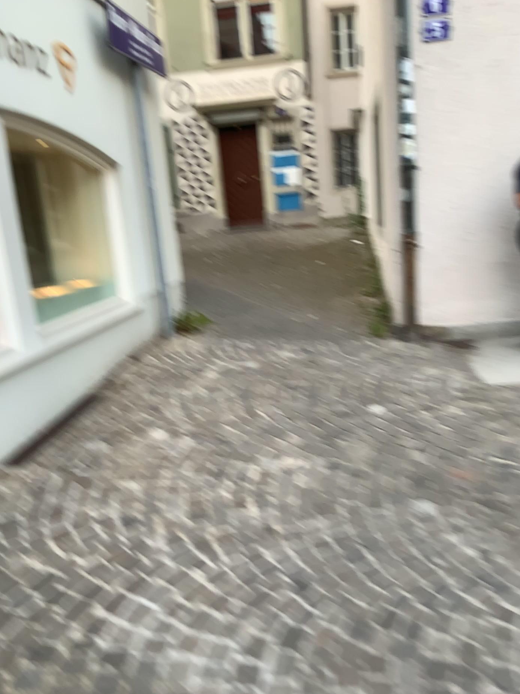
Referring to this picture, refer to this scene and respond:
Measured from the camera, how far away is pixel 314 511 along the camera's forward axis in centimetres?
267

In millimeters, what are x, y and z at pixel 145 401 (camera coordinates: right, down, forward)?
(-771, 368, 3989)

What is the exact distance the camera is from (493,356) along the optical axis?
15.1ft

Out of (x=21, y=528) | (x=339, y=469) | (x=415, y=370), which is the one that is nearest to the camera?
(x=21, y=528)

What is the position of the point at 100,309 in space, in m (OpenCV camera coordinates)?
(-1.25, -0.30, 4.64)

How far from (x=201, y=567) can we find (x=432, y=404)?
199cm

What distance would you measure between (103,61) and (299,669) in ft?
14.8

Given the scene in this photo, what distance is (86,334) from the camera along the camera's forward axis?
419cm

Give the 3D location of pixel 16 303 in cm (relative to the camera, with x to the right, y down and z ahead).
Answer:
(-141, -25, 343)

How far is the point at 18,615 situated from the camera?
2087 mm

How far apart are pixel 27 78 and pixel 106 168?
1.25 m

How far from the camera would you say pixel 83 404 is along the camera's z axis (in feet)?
13.1

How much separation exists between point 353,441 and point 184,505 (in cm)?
107

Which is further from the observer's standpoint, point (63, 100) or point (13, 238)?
point (63, 100)

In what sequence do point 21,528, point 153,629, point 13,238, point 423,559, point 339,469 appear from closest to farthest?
point 153,629
point 423,559
point 21,528
point 339,469
point 13,238

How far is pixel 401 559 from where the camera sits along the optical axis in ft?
7.65

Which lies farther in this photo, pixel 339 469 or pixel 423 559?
pixel 339 469

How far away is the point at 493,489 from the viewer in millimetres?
2789

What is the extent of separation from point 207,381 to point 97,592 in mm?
2258

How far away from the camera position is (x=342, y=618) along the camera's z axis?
2.03m

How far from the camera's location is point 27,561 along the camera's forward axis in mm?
2373

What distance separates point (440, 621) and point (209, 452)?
1557 mm

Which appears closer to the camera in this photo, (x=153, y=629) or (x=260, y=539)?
(x=153, y=629)
